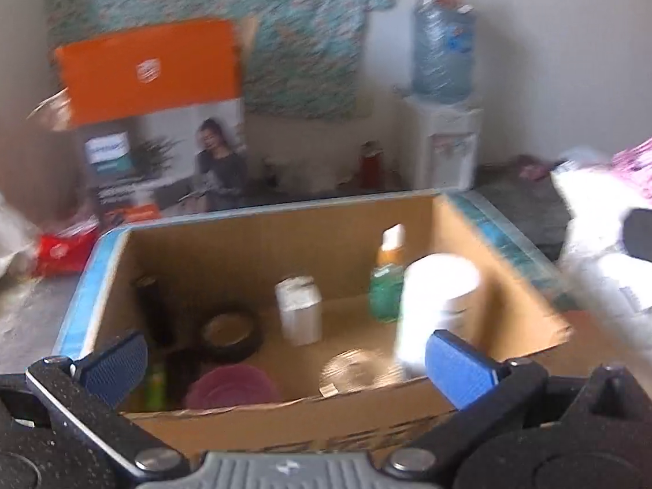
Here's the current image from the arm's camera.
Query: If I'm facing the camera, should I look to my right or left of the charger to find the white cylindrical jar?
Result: left
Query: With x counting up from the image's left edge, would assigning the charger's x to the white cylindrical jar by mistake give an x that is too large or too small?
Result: too small
